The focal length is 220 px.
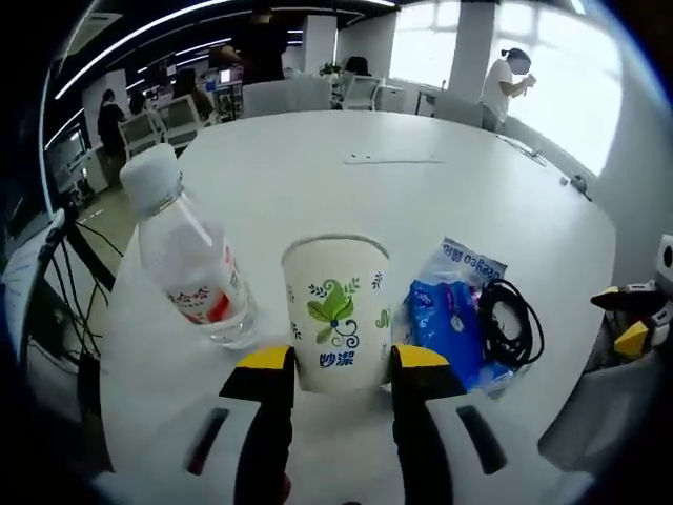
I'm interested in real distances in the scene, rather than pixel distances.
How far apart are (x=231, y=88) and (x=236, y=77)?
0.57 m

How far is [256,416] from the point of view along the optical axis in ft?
0.18

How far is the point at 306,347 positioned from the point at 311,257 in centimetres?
4.5

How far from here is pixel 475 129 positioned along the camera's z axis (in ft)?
3.50

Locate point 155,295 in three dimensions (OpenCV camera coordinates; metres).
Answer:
(-0.239, 0.057, 0.202)

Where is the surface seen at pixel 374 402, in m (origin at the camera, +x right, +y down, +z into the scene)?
(0.027, 0.130, 0.156)

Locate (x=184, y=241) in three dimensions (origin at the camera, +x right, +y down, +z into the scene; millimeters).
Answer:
(-81, -4, 92)

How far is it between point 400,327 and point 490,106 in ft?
6.57

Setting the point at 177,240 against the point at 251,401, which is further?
the point at 177,240

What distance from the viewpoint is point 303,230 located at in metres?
0.30

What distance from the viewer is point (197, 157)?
487mm

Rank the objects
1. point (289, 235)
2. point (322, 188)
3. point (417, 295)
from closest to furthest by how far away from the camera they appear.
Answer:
point (417, 295)
point (289, 235)
point (322, 188)

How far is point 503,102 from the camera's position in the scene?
3.799ft

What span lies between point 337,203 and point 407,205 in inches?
4.66

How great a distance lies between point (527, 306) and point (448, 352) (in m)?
0.15

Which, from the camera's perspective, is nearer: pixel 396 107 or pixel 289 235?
pixel 289 235

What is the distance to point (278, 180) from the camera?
1.273ft

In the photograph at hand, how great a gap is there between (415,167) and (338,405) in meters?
0.48

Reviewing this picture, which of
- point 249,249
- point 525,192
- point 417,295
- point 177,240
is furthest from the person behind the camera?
point 525,192

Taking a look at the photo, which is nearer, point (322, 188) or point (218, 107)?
point (322, 188)

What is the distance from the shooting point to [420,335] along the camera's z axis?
18.1 centimetres

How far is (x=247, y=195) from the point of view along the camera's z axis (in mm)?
352

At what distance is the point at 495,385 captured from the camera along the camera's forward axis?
0.13m
